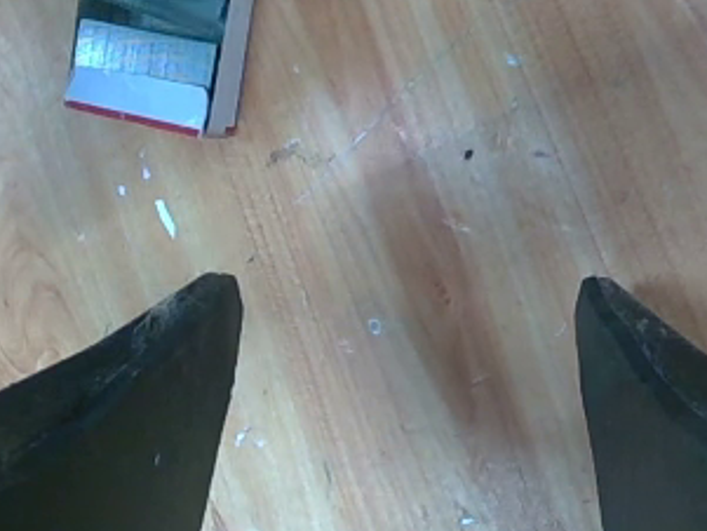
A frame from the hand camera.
Weighing point (92,400) against point (651,285) for camera distance, the nearer is point (92,400).
Seen from the camera, point (376,22) lies at a depth of 172 millimeters.
As the crow flies, point (548,348) to point (391,71) is 59 millimeters.
Point (548,348) has a depth from the camera of 162 millimeters.
In camera coordinates, point (494,66) has a depth of 161 millimeters.
